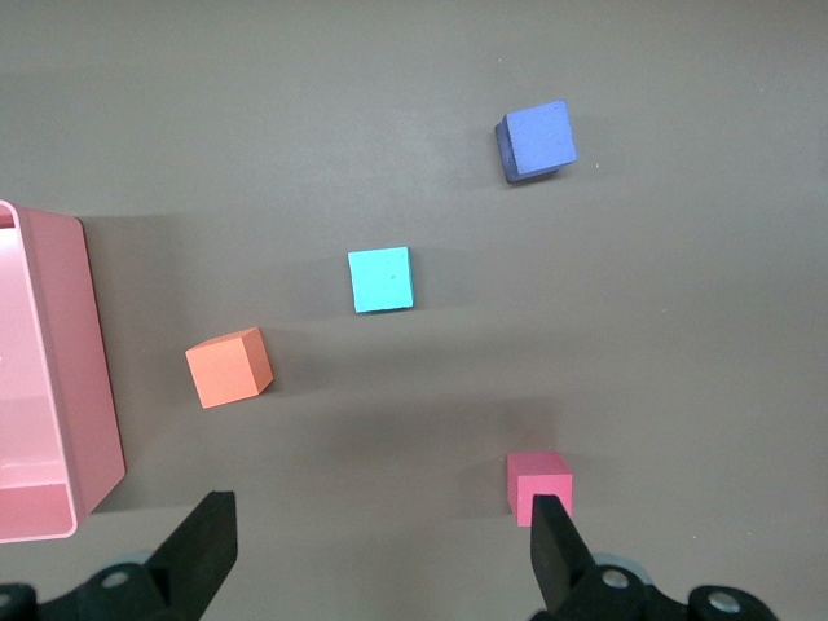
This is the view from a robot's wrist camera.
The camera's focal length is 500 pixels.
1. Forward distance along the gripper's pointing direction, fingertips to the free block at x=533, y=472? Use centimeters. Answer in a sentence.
In the pointing direction, the distance still to close between the jaws and the free block at x=533, y=472 is 36.4 cm.
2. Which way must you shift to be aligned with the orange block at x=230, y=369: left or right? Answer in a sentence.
To grasp the orange block at x=230, y=369, the jaws have to slide left.
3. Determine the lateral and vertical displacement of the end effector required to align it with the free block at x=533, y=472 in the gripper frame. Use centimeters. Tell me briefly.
Shift 13.4 cm to the right and 13.9 cm down.
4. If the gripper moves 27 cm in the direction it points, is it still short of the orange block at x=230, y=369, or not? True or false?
true
